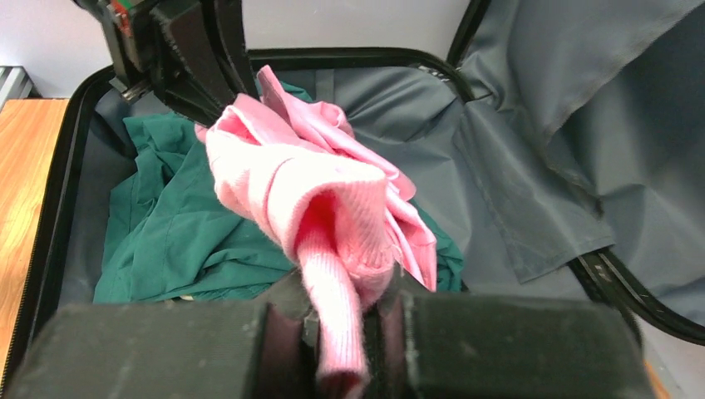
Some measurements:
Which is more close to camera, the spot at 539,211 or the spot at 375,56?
The spot at 539,211 is closest.

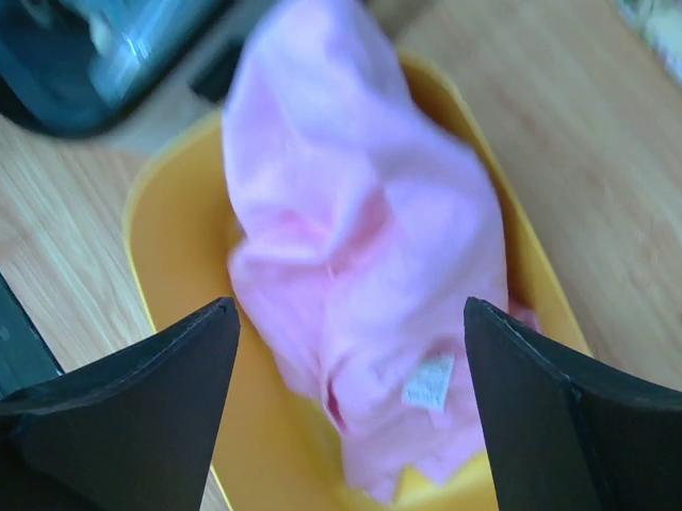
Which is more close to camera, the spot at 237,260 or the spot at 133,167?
The spot at 237,260 is closest.

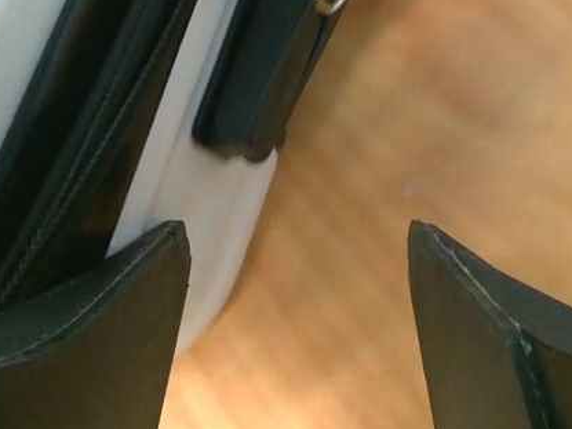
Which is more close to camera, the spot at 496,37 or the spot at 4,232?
The spot at 4,232 is closest.

